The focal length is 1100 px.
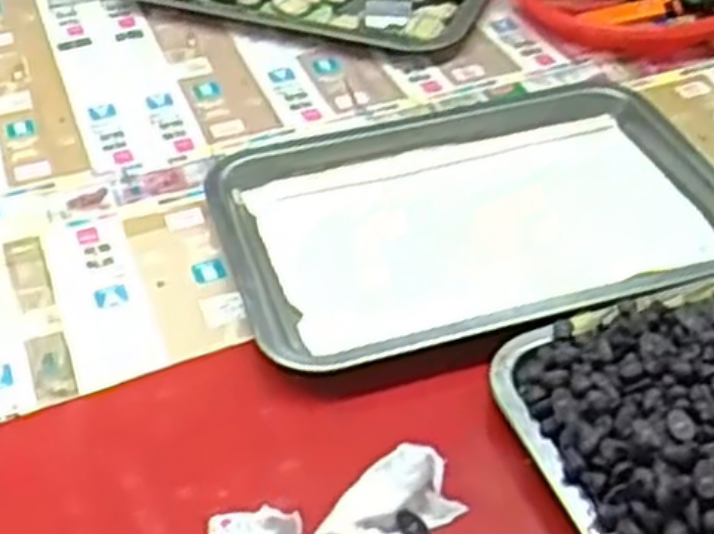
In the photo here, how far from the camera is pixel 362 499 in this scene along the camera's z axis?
51.4cm

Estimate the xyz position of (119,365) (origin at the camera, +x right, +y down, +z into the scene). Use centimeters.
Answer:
(-13.1, 5.5, 60.9)

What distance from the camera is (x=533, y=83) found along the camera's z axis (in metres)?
0.798

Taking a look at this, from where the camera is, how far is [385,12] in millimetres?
872

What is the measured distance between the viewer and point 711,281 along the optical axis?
1.981ft

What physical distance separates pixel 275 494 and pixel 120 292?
0.183 m

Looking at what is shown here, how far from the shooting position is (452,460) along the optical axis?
53.4 centimetres

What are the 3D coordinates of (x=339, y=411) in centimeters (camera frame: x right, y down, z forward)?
(-0.9, 7.4, 56.5)

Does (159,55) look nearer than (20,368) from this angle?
No

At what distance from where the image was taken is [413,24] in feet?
2.817

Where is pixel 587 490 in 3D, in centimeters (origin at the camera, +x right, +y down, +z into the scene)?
(10.5, 10.2, 50.2)

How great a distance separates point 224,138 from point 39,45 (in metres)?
0.204

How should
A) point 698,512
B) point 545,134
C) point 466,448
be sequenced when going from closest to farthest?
1. point 698,512
2. point 466,448
3. point 545,134

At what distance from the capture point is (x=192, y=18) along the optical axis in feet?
2.969

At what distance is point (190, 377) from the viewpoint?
594 mm

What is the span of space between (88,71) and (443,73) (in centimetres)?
27.2

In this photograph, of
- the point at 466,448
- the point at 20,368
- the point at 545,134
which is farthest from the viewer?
the point at 545,134

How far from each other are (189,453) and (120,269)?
0.155 m

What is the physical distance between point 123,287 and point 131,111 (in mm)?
193

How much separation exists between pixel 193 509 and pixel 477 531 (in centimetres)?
13.7

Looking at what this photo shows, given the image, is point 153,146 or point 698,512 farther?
point 153,146

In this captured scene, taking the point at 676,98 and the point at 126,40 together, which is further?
the point at 126,40

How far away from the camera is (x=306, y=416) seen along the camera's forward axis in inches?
22.25
